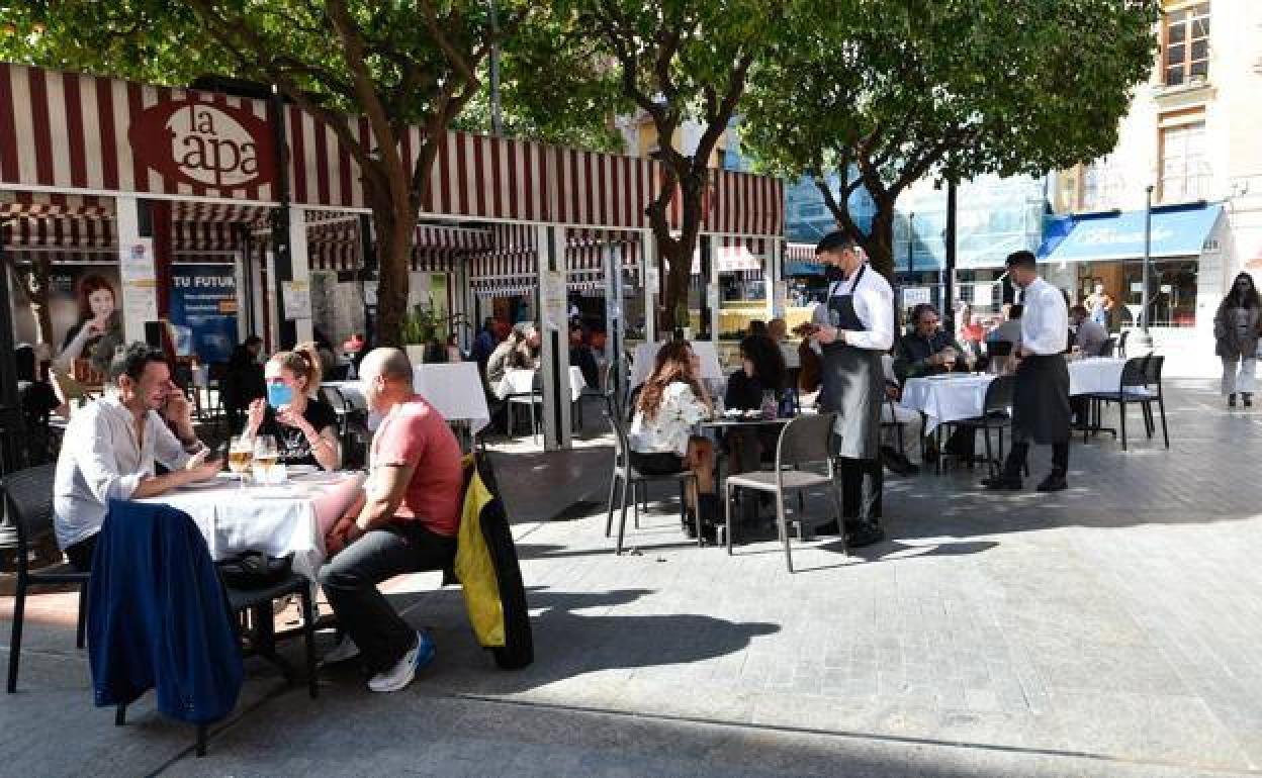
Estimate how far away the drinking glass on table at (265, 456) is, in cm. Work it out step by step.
Edges: (265, 435), (265, 483)
Actual size ≈ 20.7 cm
Apparent size = 483 - 435 = 48 px
Focal length ≈ 950 px
Depth = focal length * actual size / apparent size = 950 * 20.7 / 48 = 409.7 cm
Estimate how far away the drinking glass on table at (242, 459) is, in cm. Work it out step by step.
Edges: (247, 436), (243, 483)
Actual size ≈ 20.5 cm
Apparent size = sqrt((247 - 243)^2 + (483 - 436)^2) = 47 px
Depth = focal length * actual size / apparent size = 950 * 20.5 / 47 = 414.4 cm
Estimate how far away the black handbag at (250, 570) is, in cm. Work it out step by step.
Edges: (218, 575), (292, 563)
Actual size ≈ 29.8 cm
Apparent size = sqrt((292 - 218)^2 + (575 - 563)^2) = 75 px
Depth = focal length * actual size / apparent size = 950 * 29.8 / 75 = 377.5 cm
